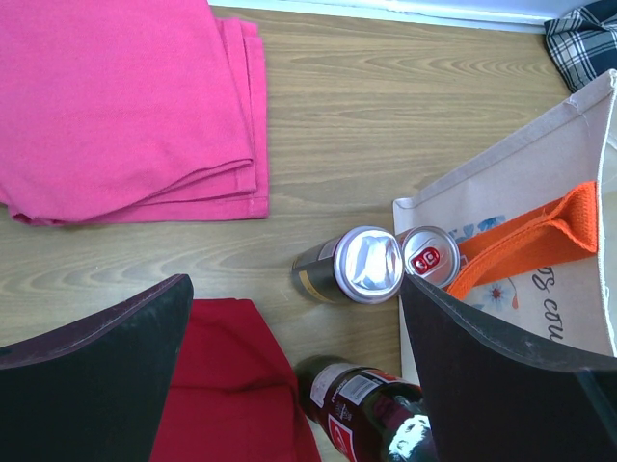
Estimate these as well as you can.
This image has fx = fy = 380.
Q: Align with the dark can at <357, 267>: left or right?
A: right
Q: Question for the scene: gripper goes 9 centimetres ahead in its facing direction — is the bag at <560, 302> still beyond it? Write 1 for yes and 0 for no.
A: 0
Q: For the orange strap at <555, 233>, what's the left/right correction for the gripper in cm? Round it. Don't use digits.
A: fourteen centimetres to the right
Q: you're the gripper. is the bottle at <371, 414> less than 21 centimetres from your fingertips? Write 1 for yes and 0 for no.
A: 1
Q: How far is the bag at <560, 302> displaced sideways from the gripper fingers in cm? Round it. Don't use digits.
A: seventeen centimetres to the right
